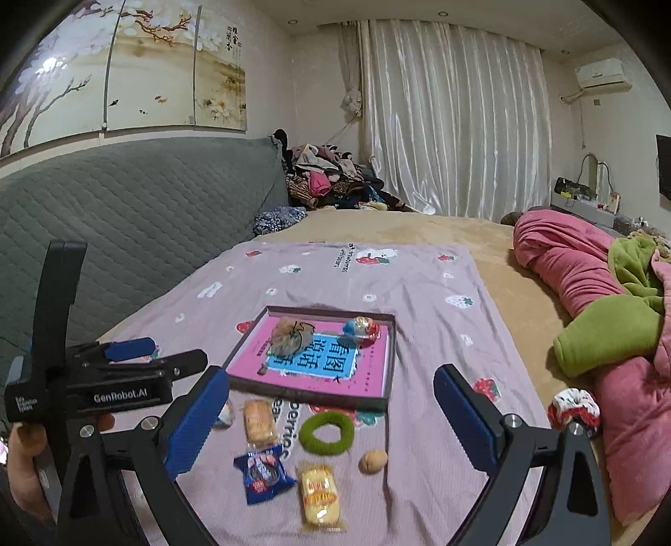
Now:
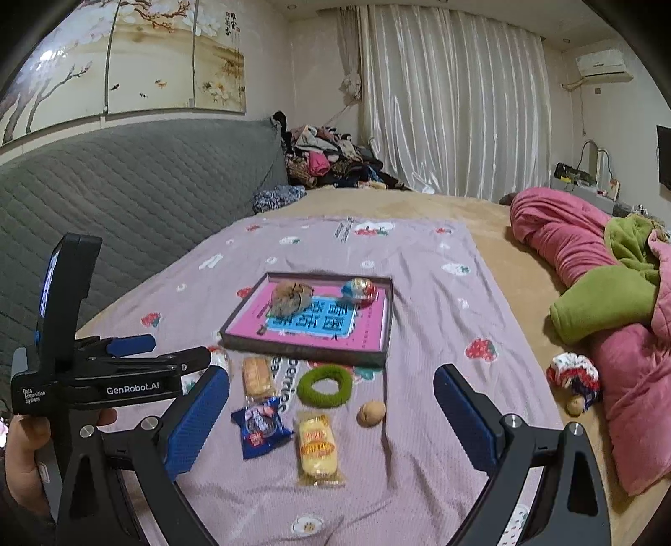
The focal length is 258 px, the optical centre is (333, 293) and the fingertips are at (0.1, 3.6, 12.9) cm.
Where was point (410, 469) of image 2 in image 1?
[410, 515]
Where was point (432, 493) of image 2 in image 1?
[431, 538]
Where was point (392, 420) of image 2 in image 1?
[394, 467]
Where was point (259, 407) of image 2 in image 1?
[261, 455]
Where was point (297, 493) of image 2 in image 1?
[301, 538]
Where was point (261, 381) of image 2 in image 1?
[262, 427]
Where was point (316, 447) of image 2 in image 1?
[319, 497]
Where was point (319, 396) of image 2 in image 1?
[321, 444]
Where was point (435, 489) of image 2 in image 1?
[434, 534]
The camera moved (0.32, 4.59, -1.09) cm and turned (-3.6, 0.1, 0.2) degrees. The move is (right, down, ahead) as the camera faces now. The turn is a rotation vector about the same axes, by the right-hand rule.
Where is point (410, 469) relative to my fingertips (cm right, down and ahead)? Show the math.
Match in image 1: (410, 515)
Lens distortion: too large to triangulate
Depth by eye ≈ 22.9 cm
Right of the camera ≈ 8.6 cm
Down from the camera ≈ 19.5 cm
From the fingertips = (right, down, depth) - fingertips = (8.6, 19.5, 22.9) - (0.1, 3.6, 12.9) = (8.5, 15.9, 10.0) cm
If I closed now, would that point be between the fingertips? no
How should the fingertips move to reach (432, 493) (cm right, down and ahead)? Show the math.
Match in image 1: (431, 538)
Lens distortion: too large to triangulate
Depth by eye ≈ 19.9 cm
Right of the camera ≈ 10.7 cm
Down from the camera ≈ 21.4 cm
From the fingertips = (right, down, depth) - fingertips = (10.7, 21.4, 19.9) - (0.1, 3.6, 12.9) = (10.6, 17.8, 7.0) cm
If I closed now, would that point be between the fingertips? no
